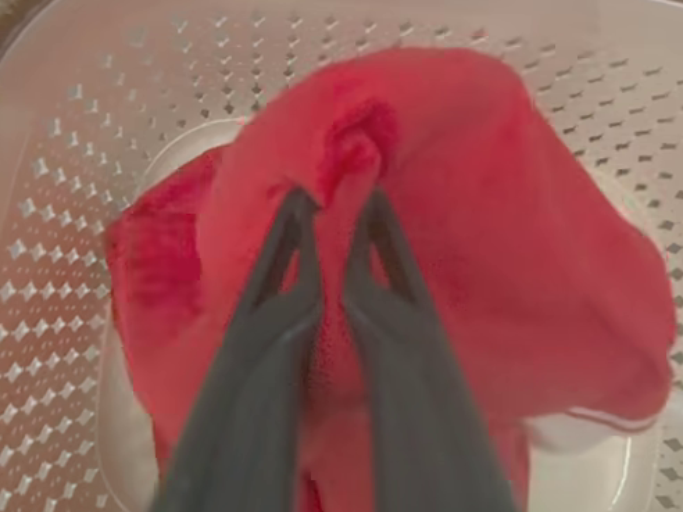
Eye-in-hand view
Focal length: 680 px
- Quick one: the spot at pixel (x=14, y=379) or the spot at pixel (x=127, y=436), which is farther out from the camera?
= spot at pixel (x=127, y=436)
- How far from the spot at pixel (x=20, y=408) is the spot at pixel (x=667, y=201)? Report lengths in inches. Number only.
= 10.8
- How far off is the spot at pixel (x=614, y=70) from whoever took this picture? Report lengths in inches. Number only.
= 9.2
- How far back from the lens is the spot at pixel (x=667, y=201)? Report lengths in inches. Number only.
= 12.1
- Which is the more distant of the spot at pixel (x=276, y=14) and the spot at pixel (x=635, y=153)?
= spot at pixel (x=635, y=153)
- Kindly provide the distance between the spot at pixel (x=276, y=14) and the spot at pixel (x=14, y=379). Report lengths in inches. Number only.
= 5.8
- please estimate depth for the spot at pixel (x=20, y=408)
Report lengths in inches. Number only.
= 9.3
